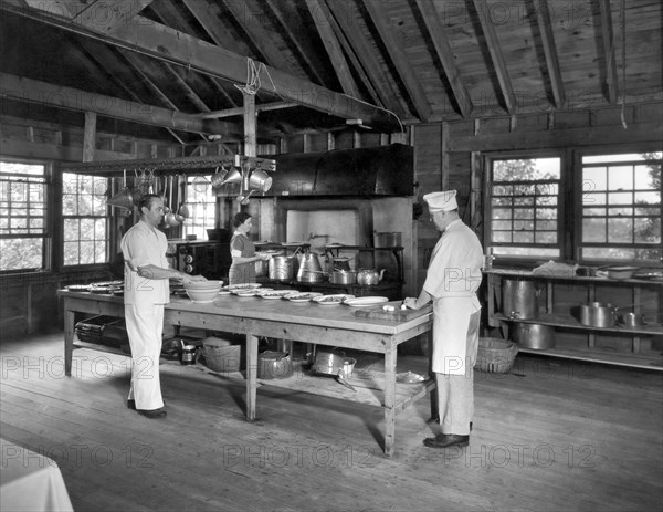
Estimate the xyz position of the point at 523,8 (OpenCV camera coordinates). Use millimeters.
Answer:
(1994, -2574, 5945)

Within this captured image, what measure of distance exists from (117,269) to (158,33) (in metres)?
5.33

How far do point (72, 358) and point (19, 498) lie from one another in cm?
521

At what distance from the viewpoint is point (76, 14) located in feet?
12.0

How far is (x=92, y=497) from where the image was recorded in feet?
11.1

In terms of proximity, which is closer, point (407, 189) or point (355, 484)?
point (355, 484)

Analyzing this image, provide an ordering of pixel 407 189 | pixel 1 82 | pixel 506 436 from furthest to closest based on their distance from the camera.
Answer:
pixel 407 189 > pixel 1 82 > pixel 506 436

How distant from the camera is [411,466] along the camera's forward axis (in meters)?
3.82

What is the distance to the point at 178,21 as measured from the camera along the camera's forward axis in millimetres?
7305

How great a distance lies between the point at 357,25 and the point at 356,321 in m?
4.14

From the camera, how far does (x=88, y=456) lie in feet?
13.0

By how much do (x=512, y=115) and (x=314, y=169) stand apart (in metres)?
2.60

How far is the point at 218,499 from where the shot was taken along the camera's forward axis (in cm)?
335

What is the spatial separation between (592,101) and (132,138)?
686cm

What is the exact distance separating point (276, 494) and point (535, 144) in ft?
17.1

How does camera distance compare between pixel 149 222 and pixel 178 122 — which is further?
pixel 178 122

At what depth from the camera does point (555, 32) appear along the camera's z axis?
19.9ft

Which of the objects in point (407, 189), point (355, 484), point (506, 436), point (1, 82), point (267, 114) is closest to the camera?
point (355, 484)

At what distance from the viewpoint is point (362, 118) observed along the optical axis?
720 cm

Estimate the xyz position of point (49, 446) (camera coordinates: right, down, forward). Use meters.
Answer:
(-2.04, 1.37, 4.12)

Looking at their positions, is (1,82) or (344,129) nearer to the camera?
(1,82)

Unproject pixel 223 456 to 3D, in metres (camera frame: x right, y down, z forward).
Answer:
(-0.75, 1.38, 3.96)

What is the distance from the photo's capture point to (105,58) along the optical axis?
26.9 ft
